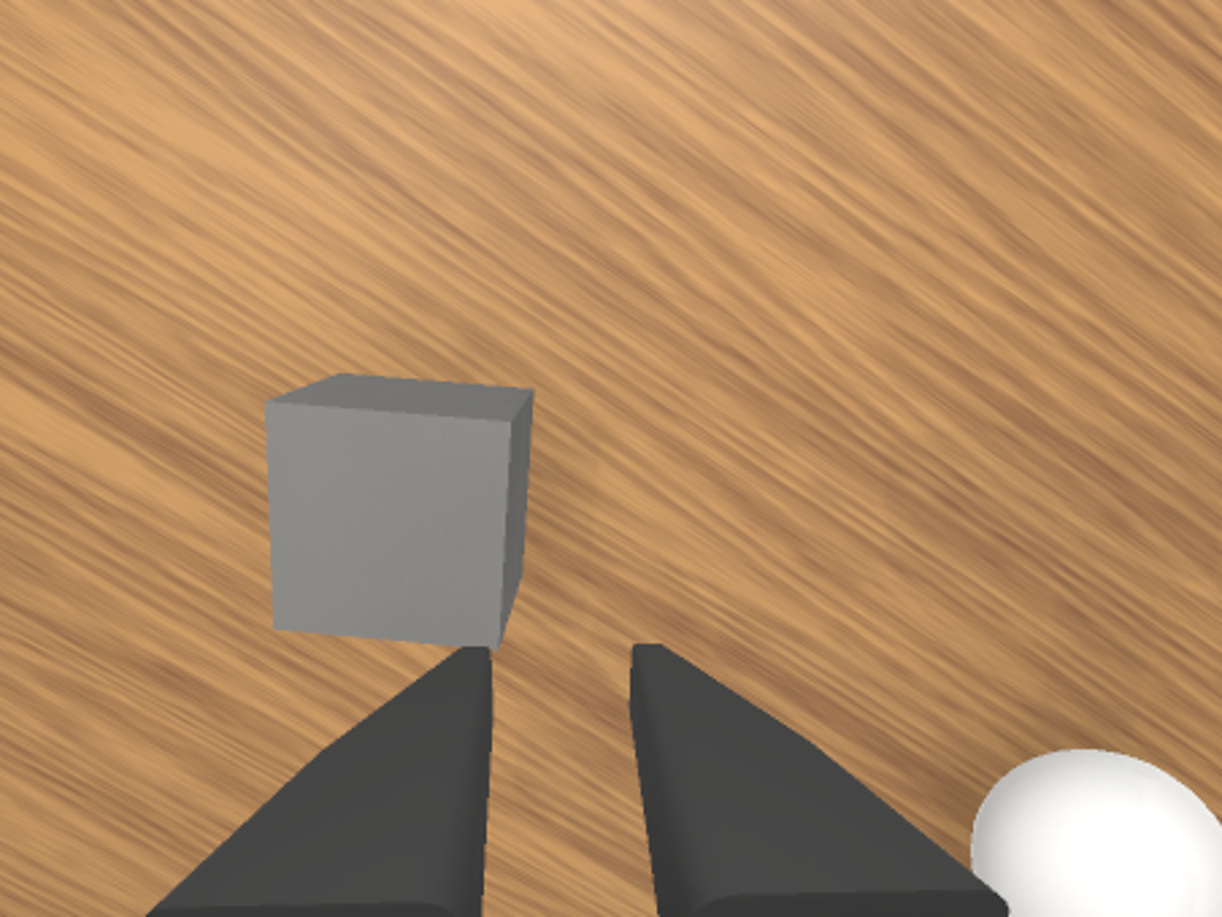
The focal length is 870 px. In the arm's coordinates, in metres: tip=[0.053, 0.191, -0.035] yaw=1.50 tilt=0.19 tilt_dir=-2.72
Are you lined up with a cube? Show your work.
Cube: at (398, 507)
Spot straight below the gripper: (577, 565)
Offset right in the image ≈ -0.028 m
Offset up in the image ≈ 0.023 m
Image right, in the arm's axes = (cos(yaw), sin(yaw)) = (cos(1.50), sin(1.50)) = (0.071, 0.997)
Image up, in the arm's axes = (-sin(yaw), cos(yaw)) = (-0.997, 0.071)
Move = offset right * image right + offset up * image up = -0.028 * (0.071, 0.997) + 0.023 * (-0.997, 0.071) = (-0.025, -0.026) m
Target = tip + move = (0.053, 0.191) + (-0.025, -0.026) = (0.028, 0.165) m
Distance to move = sqrt((-0.025)^2 + (-0.026)^2) = 0.036 m
Lined up (within 0.02 m)? 0.036 >= 0.02, so no
